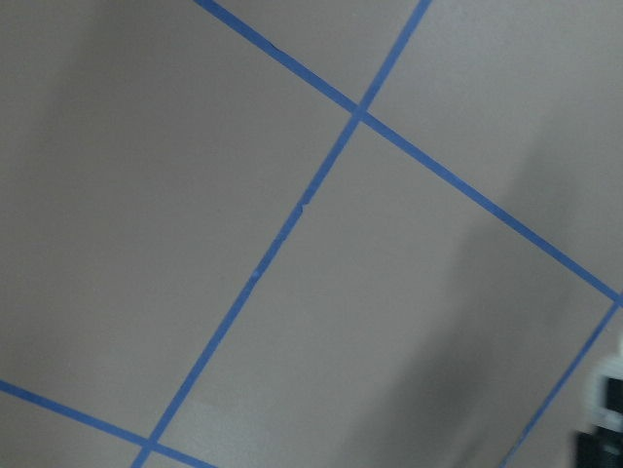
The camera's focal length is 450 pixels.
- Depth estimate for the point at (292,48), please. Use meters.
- 0.404 meters
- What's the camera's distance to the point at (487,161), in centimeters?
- 46.7 centimeters
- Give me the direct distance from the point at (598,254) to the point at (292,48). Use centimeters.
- 41.2 centimeters
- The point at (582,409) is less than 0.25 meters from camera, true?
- nope
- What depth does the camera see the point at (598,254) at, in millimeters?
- 521 millimeters
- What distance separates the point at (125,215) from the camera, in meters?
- 0.409 meters
